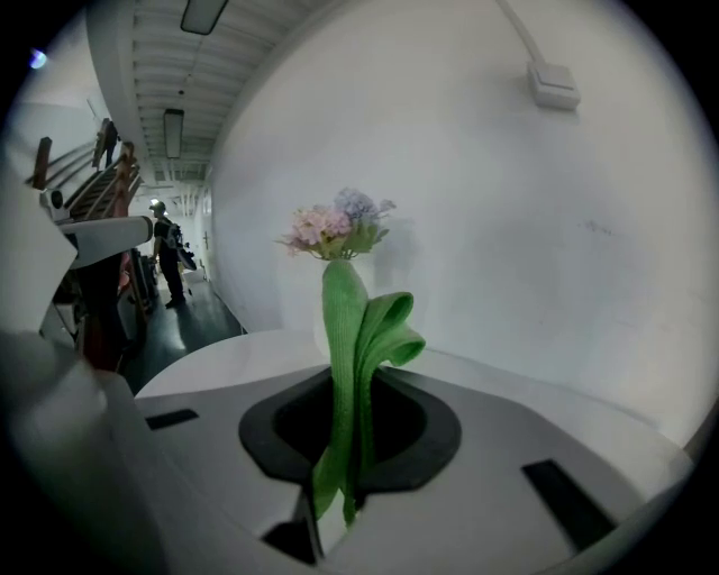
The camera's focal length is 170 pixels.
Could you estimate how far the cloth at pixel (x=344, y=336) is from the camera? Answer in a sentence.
I'd say 3.7 inches.
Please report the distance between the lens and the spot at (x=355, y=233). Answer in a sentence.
The depth is 9.7 inches.
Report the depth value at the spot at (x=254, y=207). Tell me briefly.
Close to 33.2 inches.
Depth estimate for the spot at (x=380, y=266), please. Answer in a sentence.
The camera is 16.6 inches from the spot at (x=380, y=266).
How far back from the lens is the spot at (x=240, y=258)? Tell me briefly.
Estimated at 45.1 inches.
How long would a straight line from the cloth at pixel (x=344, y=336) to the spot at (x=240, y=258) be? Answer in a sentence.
It's about 54.5 inches.
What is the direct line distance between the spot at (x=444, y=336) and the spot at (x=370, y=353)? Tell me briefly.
Looks like 12.8 inches.
